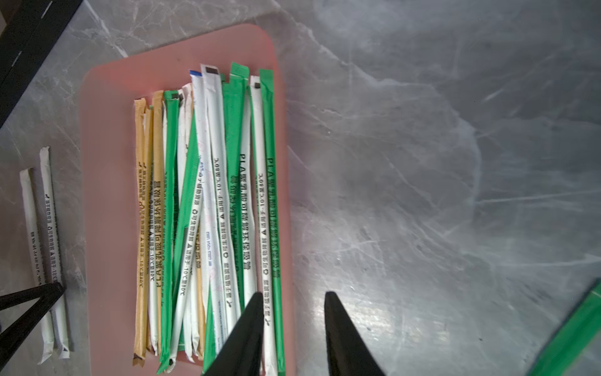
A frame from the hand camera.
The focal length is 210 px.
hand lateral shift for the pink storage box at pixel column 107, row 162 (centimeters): left: 18.3
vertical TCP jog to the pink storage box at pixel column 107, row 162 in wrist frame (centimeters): up: 1.5
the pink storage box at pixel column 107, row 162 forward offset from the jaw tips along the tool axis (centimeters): 12.7
